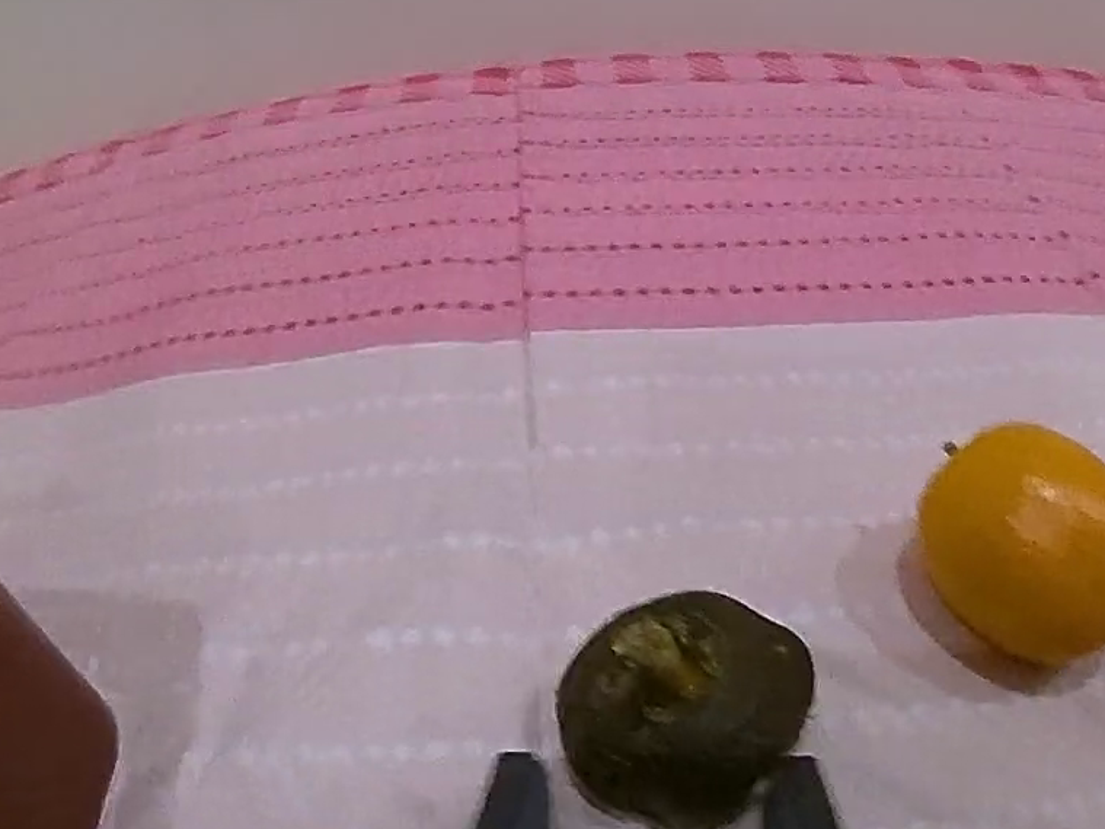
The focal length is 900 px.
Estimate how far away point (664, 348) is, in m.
0.192
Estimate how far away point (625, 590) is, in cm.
15.3
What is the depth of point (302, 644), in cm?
14.6
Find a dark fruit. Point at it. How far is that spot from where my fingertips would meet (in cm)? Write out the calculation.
Where the fingertips would meet: pixel (651, 779), depth ~ 13.1 cm
Dark fruit: pixel (684, 701), depth ~ 11.7 cm
Forward = object depth - fingertip depth = 11.7 - 13.1 = -1.4 cm
Right of the fingertips ~ 0.4 cm
Down from the fingertips ~ -1.4 cm
Total distance = sqrt(forward**2 + right**2 + down**2) = sqrt((-1.4)**2 + 0.4**2 + (-1.4)**2) = 2.0 cm
